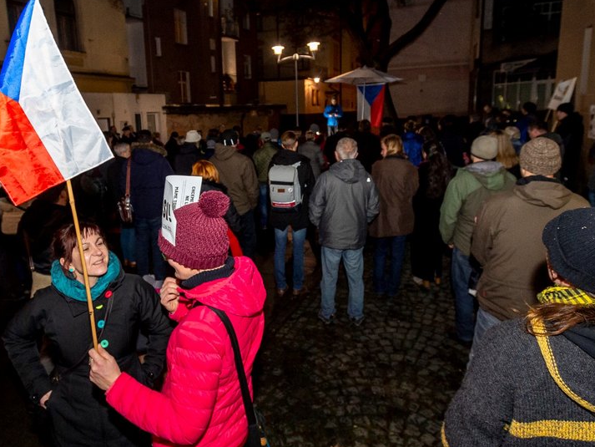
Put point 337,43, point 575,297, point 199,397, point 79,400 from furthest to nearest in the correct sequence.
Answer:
point 337,43 → point 79,400 → point 199,397 → point 575,297

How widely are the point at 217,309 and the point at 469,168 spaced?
12.4 feet

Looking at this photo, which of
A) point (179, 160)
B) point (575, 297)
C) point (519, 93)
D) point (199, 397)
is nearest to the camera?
point (575, 297)

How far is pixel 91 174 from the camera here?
881 cm

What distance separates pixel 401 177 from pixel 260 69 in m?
39.0

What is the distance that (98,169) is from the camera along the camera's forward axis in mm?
9108

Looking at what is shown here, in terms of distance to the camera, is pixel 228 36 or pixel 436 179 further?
pixel 228 36

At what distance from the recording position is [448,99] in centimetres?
2870

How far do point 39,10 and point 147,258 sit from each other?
17.1ft

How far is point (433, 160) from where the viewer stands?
658 cm

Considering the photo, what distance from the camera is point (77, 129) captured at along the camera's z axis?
2461 mm

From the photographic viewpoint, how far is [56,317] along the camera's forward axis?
2.69 m

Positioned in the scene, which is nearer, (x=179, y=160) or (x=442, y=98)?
(x=179, y=160)

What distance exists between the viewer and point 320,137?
1350 centimetres

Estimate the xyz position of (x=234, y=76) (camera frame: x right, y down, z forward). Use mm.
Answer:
(-4563, -10705, 37256)

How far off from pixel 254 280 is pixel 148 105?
78.0ft

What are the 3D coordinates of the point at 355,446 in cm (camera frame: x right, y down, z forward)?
(46, 179, 397)

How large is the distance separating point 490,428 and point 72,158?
2.17m

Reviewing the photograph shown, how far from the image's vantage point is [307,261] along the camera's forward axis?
9066mm

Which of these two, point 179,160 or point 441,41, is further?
point 441,41

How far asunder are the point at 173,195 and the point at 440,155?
4401 mm

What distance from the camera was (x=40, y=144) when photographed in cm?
248

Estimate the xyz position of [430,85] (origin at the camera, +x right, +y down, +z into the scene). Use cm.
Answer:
(755, -782, 2878)
